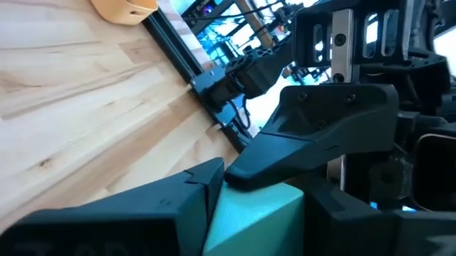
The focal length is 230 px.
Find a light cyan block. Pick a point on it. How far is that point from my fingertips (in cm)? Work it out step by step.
Where the fingertips would meet: pixel (251, 170), depth ≈ 11.0 cm
Light cyan block: pixel (257, 225), depth ≈ 6.6 cm
Ahead = object depth − fingertip depth = 6.6 − 11.0 = -4.4 cm
Right of the fingertips ≈ -0.2 cm
Down from the fingertips ≈ 0.8 cm
Total distance = √(ahead² + right² + down²) = √((-4.4)² + (-0.2)² + 0.8²) = 4.5 cm
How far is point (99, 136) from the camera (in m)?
0.29
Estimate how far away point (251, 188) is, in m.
0.08
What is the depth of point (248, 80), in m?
0.47
